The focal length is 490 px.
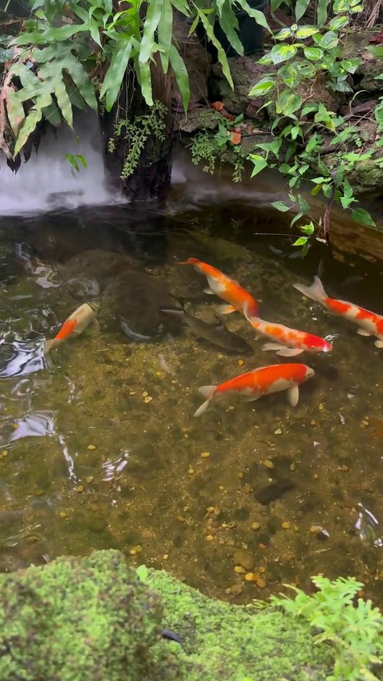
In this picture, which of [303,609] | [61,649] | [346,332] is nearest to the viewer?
[61,649]

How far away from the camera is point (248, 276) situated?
4.27m

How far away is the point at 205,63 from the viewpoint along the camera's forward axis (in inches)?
190

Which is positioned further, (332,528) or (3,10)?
(3,10)

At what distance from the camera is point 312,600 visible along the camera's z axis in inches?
52.1

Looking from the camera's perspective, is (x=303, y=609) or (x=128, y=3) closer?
(x=303, y=609)

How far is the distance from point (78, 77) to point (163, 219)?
1.52 m

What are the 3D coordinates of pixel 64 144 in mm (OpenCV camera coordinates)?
(-1372, -2113, 5234)

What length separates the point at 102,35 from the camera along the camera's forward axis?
3908 mm

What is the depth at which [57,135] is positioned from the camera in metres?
5.20

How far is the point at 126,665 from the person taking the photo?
0.94m

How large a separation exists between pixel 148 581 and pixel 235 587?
1079mm

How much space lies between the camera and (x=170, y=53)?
11.7 feet

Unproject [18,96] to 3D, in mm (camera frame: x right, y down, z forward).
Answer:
(-1373, -1938, 3849)

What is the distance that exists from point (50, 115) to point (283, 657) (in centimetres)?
410

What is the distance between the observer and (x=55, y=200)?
5.24 metres

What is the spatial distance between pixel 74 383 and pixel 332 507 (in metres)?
1.80

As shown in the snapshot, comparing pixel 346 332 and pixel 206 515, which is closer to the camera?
pixel 206 515

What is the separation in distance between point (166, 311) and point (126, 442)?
4.22 ft

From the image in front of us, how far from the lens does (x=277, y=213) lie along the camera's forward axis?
503cm

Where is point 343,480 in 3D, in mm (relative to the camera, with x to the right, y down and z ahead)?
(870, 804, 2825)

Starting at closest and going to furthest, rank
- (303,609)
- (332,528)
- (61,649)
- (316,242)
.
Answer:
(61,649) → (303,609) → (332,528) → (316,242)

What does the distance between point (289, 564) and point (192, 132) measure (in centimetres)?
397
